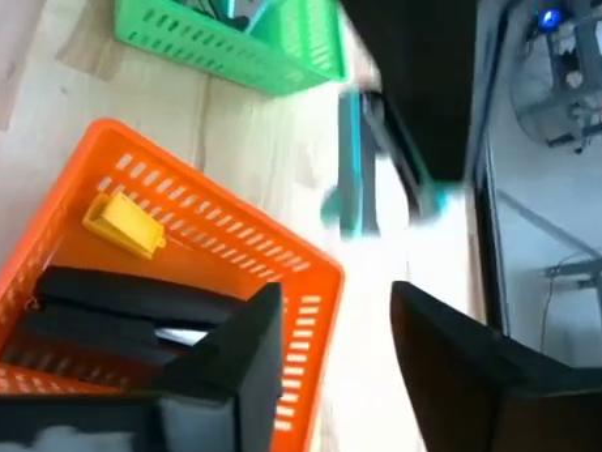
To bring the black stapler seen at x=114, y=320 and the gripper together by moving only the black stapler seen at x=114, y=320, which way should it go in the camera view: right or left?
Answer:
Right.
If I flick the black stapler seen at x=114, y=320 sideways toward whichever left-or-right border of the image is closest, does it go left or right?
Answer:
Left.
